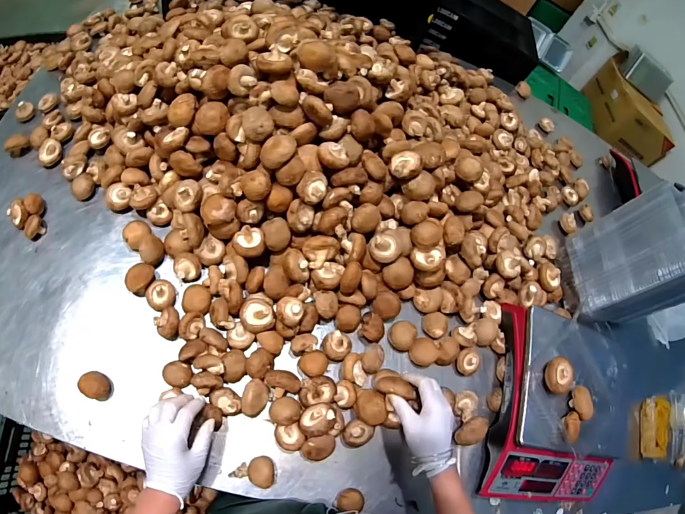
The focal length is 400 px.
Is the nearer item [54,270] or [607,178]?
[54,270]

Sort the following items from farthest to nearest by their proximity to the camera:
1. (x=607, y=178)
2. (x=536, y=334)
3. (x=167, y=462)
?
1. (x=607, y=178)
2. (x=536, y=334)
3. (x=167, y=462)

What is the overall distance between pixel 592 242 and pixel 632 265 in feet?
0.341

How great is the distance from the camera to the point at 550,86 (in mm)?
1590

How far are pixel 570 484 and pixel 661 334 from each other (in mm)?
608

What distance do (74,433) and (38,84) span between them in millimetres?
744

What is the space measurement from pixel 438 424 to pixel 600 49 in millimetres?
2369

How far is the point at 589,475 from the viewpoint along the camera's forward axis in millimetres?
543

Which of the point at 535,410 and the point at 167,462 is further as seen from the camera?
the point at 535,410

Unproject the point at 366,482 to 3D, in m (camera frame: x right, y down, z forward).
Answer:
(0.040, 0.326, 0.507)

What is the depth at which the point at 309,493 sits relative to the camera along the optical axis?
48.1 centimetres

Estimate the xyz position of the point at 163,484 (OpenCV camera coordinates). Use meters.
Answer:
(-0.204, 0.256, 0.361)

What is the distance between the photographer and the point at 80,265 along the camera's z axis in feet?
1.740

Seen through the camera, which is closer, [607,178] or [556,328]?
[556,328]

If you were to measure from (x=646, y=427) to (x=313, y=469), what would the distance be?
81.2cm

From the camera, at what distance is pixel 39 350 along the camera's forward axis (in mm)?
458

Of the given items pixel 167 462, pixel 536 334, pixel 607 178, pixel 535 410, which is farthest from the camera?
pixel 607 178

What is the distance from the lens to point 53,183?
594mm

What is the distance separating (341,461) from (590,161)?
1.148 metres

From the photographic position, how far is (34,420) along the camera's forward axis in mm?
415

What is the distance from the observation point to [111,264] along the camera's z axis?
0.546 metres

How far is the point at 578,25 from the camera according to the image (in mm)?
1856

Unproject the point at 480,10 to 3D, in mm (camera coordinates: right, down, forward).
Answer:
(469, -836, 1075)
